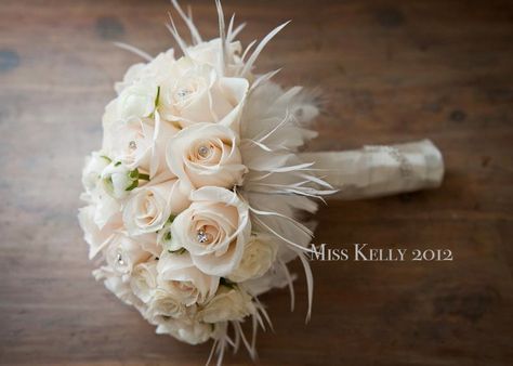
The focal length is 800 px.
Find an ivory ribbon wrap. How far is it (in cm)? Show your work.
Pixel: (380, 169)
Endpoints: (303, 160), (443, 166)
Size in the image = sqrt((443 - 303)^2 + (166 - 160)^2) = 140 px
Real size ≈ 13.0 cm
Distance from the camera = focal length * real size / size in the image = 800 * 13.0 / 140 = 74.3 cm
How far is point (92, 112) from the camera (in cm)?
80.9
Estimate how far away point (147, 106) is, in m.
0.579
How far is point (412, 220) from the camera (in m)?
0.758
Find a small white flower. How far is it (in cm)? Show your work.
Pixel: (119, 180)
Endpoints: (102, 179), (137, 180)
Size in the image = sqrt((137 - 102)^2 + (180 - 179)^2) = 35 px
Real size ≈ 2.5 cm
Distance from the camera = focal length * real size / size in the image = 800 * 2.5 / 35 = 57.1 cm
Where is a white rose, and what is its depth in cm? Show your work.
Pixel: (201, 95)
Endpoints: (160, 90), (244, 101)
Size in the image = sqrt((244 - 160)^2 + (101 - 90)^2) = 85 px
Real size ≈ 6.1 cm
Distance from the camera = focal length * real size / size in the image = 800 * 6.1 / 85 = 57.4 cm
